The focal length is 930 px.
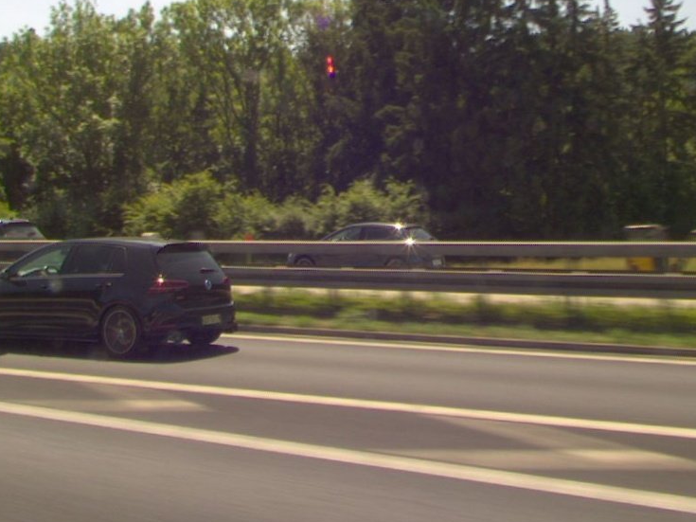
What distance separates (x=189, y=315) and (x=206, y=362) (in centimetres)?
64

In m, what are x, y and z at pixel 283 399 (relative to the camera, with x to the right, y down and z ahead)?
(-0.58, 1.21, 8.50)

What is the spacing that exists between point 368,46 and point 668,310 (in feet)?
165

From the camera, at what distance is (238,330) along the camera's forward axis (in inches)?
422

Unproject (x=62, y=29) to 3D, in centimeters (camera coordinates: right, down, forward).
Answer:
(-2004, -1555, 6445)

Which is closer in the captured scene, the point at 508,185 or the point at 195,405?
the point at 195,405

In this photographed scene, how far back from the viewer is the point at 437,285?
1418 centimetres

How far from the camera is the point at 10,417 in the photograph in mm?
7740

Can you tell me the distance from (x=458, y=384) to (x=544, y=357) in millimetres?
2230

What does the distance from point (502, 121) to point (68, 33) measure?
3105cm

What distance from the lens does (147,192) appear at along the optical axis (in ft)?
218

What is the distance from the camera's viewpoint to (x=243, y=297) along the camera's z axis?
10.8 m

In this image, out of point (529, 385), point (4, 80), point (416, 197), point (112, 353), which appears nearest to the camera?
point (529, 385)

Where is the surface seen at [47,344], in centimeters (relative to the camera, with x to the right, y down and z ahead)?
(-385, 102, 1194)

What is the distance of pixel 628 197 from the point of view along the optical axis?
55620mm

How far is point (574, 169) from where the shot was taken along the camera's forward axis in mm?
52013

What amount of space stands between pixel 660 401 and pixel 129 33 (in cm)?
6424

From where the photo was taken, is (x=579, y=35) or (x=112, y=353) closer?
(x=112, y=353)

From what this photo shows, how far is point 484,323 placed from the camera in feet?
46.6

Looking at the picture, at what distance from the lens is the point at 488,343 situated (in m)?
12.7

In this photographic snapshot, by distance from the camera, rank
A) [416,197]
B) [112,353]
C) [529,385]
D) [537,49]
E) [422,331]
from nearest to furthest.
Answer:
[529,385] < [112,353] < [422,331] < [416,197] < [537,49]

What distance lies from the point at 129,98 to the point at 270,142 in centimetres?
1492

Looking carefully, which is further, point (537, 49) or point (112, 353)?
point (537, 49)
